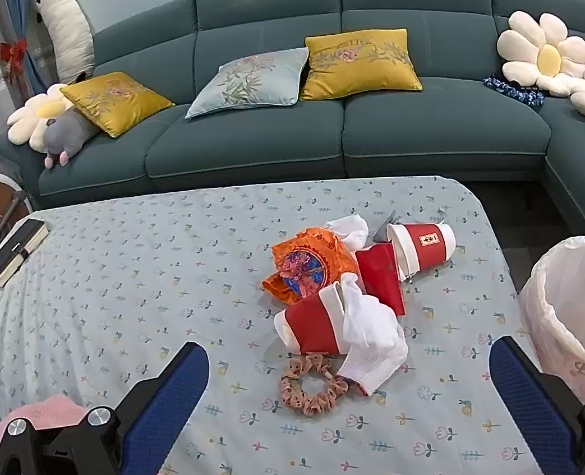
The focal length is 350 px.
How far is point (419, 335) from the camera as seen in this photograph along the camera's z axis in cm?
39.5

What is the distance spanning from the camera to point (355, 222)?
51.2 centimetres

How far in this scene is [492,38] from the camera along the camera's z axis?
3.837ft

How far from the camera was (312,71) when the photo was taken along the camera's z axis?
1210 millimetres

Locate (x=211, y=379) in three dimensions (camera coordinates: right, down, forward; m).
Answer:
(-0.106, 0.176, 0.400)

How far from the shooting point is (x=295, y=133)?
104.5cm

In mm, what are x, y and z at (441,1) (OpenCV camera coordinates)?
(625, -1081, 1188)

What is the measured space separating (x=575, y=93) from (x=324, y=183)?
1.023 meters

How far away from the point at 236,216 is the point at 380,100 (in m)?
0.707

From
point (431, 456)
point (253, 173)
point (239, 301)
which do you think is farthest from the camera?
point (253, 173)

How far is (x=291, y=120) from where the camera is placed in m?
1.072

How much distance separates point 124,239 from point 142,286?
0.164m

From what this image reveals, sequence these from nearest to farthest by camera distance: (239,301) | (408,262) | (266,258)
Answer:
(408,262) → (239,301) → (266,258)

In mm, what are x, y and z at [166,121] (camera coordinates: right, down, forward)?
(-537, -475, 1319)

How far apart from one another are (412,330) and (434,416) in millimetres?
119

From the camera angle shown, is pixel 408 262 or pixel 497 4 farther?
pixel 497 4

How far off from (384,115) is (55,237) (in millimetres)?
1002

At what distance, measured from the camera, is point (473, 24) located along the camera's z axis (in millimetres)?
1180

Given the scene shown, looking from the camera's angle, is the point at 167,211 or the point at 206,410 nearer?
the point at 206,410

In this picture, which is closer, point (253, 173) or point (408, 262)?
point (408, 262)

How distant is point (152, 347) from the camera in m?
0.451

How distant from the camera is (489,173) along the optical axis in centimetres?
98.3

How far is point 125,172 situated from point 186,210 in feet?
2.163
